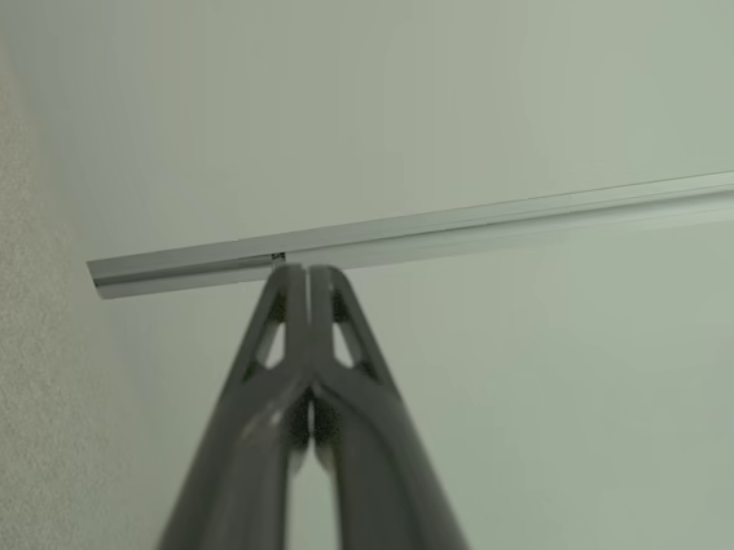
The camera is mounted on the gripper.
Let me know the depth of the spot at pixel column 233, row 168. Measure in centimetres.
Approximately 59.8 centimetres.
When you look at this picture and think about how far things are from the camera, which would you say is nearer, the spot at pixel column 215, row 66 or the spot at pixel column 44, row 546?
the spot at pixel column 44, row 546
Please identify which of the spot at pixel column 83, row 313 and the spot at pixel column 36, row 526 is nearest the camera.
Should be the spot at pixel column 36, row 526.
what's the real distance the spot at pixel column 233, row 168 to the spot at pixel column 185, row 23
Measure in centimetres.
That's roughly 14.2 centimetres.
Find the depth of the spot at pixel column 185, row 23. Measure in centimetres.
That's 51.8 centimetres.
